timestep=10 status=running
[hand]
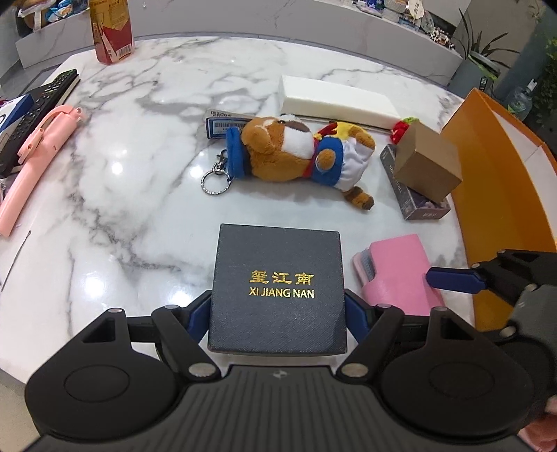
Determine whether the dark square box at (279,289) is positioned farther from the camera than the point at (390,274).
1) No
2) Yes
1)
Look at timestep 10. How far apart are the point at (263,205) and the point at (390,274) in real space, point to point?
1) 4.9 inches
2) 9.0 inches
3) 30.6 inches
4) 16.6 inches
1)
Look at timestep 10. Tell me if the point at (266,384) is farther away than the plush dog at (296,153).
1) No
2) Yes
1)
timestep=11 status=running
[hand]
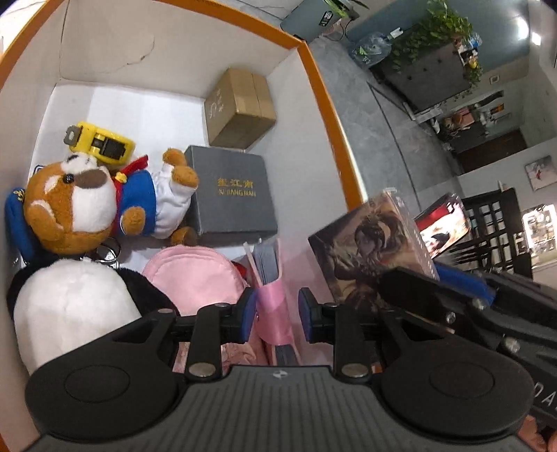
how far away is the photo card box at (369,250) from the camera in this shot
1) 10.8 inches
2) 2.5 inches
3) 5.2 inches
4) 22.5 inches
3)
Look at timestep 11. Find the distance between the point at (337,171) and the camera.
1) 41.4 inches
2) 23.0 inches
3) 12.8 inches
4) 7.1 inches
4)
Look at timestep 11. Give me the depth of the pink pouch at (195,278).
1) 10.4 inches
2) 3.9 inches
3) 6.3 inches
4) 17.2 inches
3)
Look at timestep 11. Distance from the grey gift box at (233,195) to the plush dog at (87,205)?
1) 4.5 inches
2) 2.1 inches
1)
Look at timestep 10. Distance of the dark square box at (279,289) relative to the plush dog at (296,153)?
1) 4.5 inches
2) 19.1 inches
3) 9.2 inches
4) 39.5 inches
1)
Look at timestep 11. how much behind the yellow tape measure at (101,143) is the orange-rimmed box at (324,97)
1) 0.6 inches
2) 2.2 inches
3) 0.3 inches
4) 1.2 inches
2)
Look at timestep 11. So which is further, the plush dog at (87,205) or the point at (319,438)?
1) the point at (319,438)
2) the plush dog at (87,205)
2)
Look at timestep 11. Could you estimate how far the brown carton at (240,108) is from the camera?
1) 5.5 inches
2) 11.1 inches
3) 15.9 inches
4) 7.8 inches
4)
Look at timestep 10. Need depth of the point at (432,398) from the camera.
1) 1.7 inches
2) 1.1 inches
1)
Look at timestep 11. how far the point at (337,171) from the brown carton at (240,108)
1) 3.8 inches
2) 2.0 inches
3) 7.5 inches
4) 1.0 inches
1)
